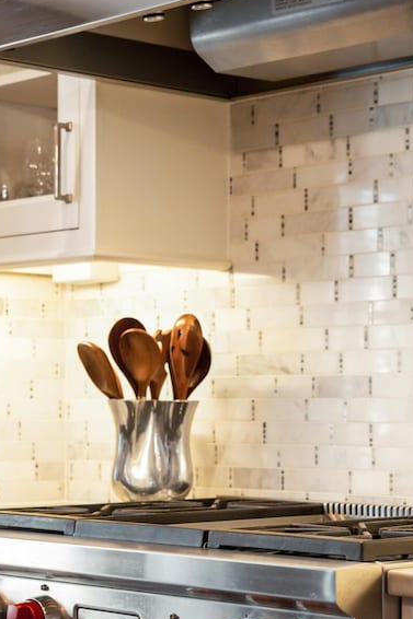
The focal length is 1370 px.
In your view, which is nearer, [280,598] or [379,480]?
[280,598]

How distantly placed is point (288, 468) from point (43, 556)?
78 centimetres

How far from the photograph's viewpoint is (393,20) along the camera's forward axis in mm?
2119

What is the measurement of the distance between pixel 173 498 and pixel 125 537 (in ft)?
2.07

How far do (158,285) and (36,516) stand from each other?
893 mm

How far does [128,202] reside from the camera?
2.52 m

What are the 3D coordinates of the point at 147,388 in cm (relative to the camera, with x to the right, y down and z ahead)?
(-11, 15, 258)

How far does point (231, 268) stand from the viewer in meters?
2.68

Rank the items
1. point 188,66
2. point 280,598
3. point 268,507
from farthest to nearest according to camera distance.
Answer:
point 188,66 → point 268,507 → point 280,598

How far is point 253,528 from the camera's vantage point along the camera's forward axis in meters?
1.79

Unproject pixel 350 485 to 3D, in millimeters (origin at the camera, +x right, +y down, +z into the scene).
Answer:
(255, 312, 2420)

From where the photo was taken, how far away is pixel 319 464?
248cm

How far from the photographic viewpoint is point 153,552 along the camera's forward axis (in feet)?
5.53

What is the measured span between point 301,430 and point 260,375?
0.15 meters

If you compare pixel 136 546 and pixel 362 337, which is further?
pixel 362 337

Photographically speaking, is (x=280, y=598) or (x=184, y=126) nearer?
(x=280, y=598)

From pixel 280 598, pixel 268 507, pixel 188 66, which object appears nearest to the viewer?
pixel 280 598

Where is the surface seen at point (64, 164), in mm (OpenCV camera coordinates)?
(-259, -263, 2506)

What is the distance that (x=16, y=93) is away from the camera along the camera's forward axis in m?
2.64

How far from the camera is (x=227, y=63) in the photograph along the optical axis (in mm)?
2400

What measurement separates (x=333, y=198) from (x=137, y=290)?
532 mm

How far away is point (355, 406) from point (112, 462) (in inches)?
24.9

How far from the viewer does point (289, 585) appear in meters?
1.52
